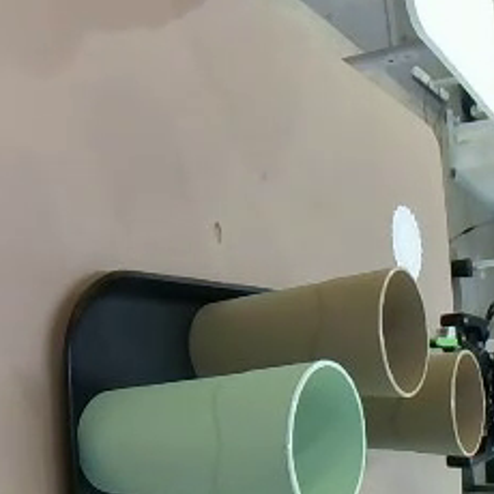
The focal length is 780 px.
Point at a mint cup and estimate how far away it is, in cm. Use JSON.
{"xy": [260, 443], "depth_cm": 37.9}
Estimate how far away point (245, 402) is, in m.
0.395
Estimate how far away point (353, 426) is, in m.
0.440
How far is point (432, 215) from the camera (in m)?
1.050
